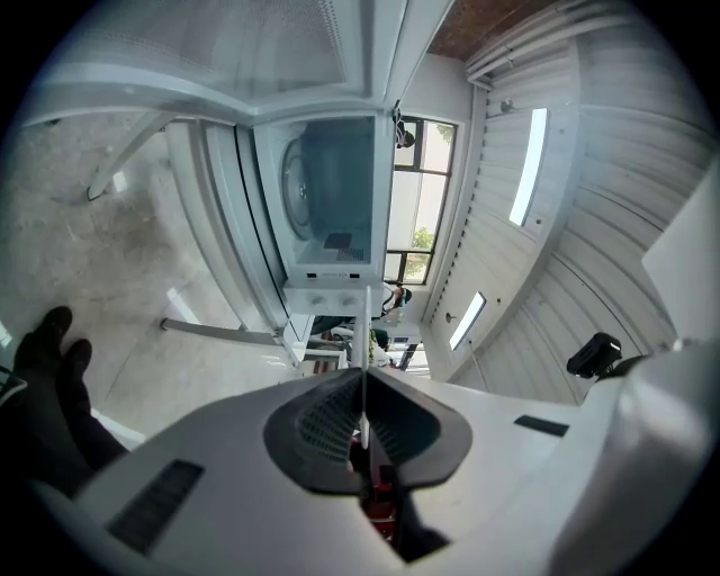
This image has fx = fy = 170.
Query: Estimate how far from the lens the spot at pixel (x=429, y=291) is.
(1) 1.75 m
(2) 3.54 m
Result: 2
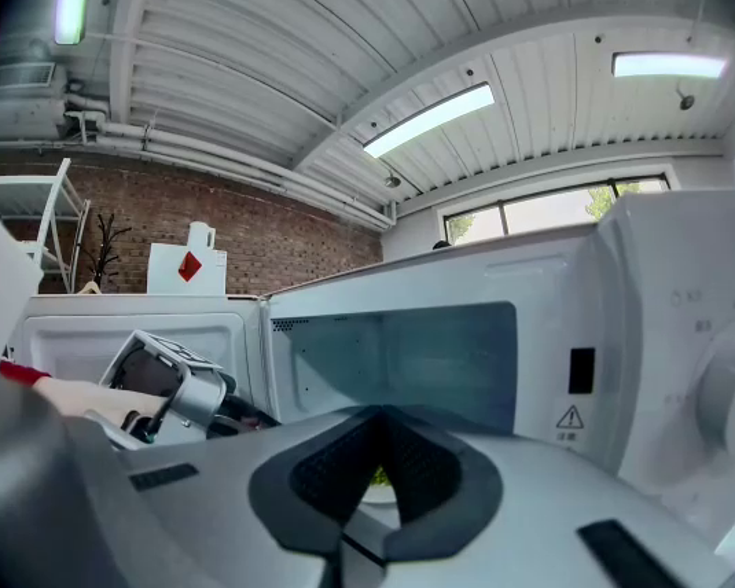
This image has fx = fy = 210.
Query: Estimate how far from the lens the spot at pixel (x=433, y=193) is.
(1) 6.11 m
(2) 13.22 m
(3) 2.83 m
(4) 28.58 m
Result: 3
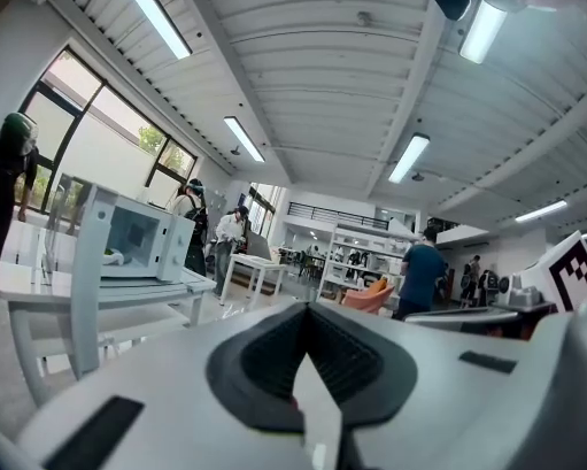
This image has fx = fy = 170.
Query: Estimate how far from the lens the spot at pixel (x=445, y=135) is.
(1) 1.47 m
(2) 0.42 m
(3) 2.74 m
(4) 0.78 m
Result: 1
